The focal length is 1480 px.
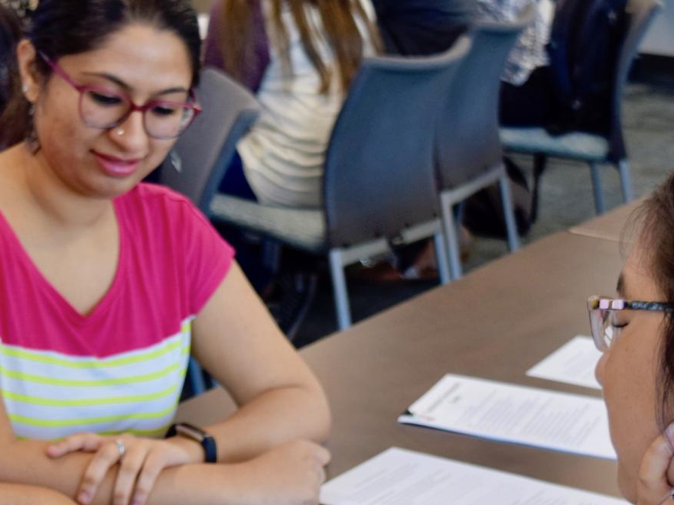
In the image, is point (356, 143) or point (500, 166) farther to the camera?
point (500, 166)

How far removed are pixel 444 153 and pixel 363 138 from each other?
0.54 metres

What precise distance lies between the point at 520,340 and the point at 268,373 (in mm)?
461

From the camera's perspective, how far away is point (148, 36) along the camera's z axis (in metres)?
1.74

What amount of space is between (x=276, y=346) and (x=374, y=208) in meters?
1.66

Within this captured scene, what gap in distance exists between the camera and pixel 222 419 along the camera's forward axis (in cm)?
179

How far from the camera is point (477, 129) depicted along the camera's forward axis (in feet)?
13.0

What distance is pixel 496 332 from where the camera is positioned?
2140 mm

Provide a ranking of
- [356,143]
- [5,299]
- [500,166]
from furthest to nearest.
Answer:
1. [500,166]
2. [356,143]
3. [5,299]

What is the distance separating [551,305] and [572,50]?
90.6 inches

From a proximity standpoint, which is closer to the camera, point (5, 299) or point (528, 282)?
point (5, 299)

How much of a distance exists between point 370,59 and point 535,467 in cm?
166

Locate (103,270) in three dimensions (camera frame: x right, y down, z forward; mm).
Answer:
(-284, 21, 1788)

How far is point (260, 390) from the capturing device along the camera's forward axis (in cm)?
181

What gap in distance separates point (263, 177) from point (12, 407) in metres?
1.91

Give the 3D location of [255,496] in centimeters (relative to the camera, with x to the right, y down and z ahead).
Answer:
(-8, 25, 149)

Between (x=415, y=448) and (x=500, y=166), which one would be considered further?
(x=500, y=166)

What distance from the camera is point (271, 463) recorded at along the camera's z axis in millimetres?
1522

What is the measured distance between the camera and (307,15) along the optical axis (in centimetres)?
367

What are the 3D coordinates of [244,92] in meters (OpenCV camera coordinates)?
(-0.18, -0.32, 2.94)

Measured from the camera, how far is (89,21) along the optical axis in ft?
5.70

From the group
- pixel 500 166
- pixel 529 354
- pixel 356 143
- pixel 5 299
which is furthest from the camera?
pixel 500 166

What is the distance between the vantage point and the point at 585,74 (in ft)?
14.6
